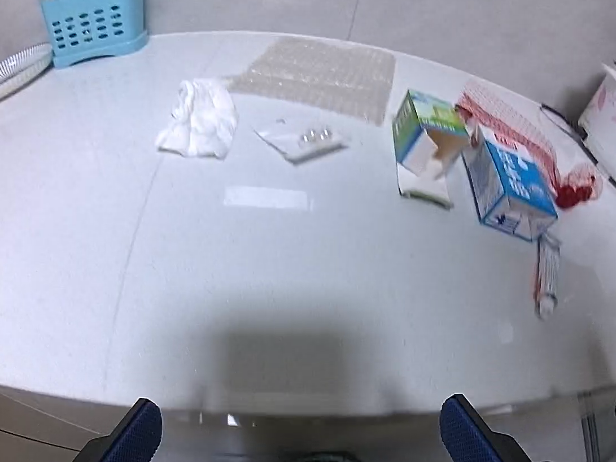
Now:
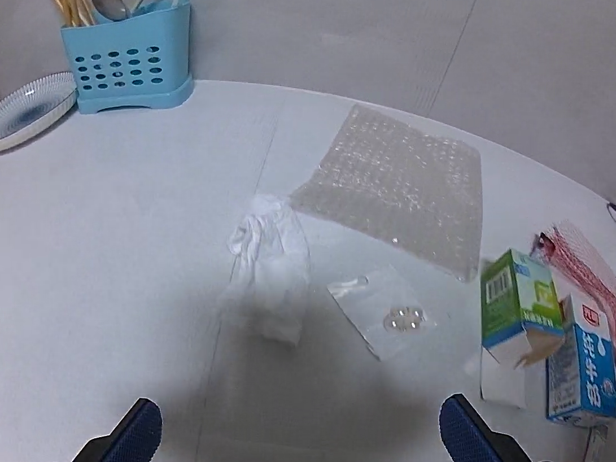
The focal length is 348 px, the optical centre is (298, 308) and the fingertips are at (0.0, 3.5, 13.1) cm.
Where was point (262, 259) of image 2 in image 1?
[196, 111]
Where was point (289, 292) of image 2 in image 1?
[218, 128]
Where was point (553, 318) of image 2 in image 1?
[454, 126]
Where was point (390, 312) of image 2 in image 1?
[303, 134]
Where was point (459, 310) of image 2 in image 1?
[372, 141]
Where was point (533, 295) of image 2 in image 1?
[432, 112]
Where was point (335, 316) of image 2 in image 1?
[256, 141]
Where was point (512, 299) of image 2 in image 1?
[412, 117]
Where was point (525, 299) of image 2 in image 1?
[423, 113]
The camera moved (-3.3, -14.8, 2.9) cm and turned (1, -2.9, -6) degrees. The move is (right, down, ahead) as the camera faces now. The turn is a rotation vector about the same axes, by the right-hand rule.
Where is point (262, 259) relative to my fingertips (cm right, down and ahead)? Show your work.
Same point in image 1: (196, 111)
Lens distortion: too large to triangulate
Depth ≈ 26.4 cm
Right of the camera = (x - centre x) * depth / focal length = (262 - 298) * 26.4 / 348 = -2.7 cm
Down from the camera = (y - centre y) * depth / focal length = (259 - 308) * 26.4 / 348 = -3.7 cm
From the fingertips = (right, down, depth) - fingertips = (-2.7, -3.7, 26.4) - (0.0, 3.5, 13.1) = (-2.7, -7.2, 13.3) cm
Would closing now pinch that exact spot? no
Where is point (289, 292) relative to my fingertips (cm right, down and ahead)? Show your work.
Same point in image 1: (218, 128)
Lens distortion: too large to triangulate
Depth ≈ 25.3 cm
Right of the camera = (x - centre x) * depth / focal length = (289 - 298) * 25.3 / 348 = -0.7 cm
Down from the camera = (y - centre y) * depth / focal length = (292 - 308) * 25.3 / 348 = -1.2 cm
From the fingertips = (right, down, depth) - fingertips = (-0.7, -1.2, 25.3) - (0.0, 3.5, 13.1) = (-0.7, -4.7, 12.2) cm
Would closing now pinch that exact spot? no
